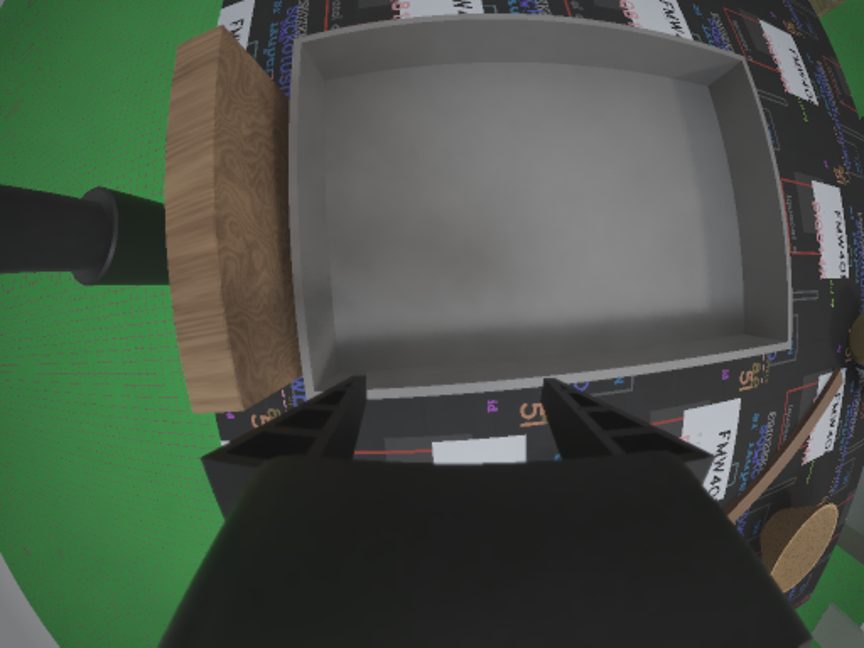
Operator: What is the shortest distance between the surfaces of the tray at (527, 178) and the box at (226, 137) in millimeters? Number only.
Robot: 7
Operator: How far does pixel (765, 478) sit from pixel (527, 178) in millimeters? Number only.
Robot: 348
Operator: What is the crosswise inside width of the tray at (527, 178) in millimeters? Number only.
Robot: 208
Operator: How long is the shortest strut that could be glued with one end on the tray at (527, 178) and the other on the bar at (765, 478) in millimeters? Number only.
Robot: 137
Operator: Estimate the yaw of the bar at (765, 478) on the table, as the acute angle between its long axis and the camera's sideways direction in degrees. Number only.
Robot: 40
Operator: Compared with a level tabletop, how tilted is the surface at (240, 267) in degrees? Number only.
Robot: 90
